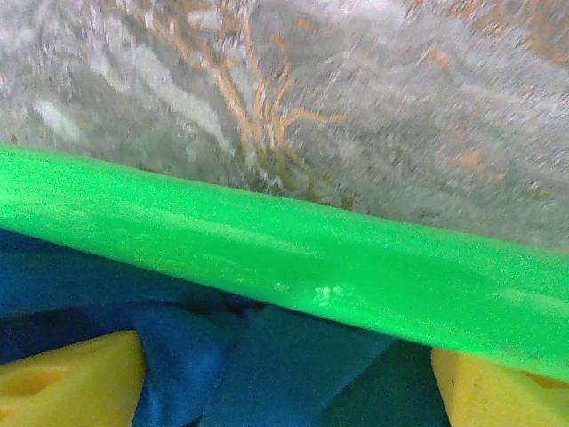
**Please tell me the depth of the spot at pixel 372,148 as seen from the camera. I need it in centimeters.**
The camera is 13.8 cm from the spot at pixel 372,148.

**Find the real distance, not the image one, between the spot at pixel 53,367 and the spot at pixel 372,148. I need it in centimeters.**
Roughly 12.2 cm.

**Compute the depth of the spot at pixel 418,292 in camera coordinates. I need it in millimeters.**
Around 67 mm.

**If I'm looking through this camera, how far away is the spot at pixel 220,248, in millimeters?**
Its depth is about 75 mm.

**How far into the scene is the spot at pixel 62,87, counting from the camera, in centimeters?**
Somewhere near 17.6 cm.

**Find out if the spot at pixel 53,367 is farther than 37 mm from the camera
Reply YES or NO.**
YES

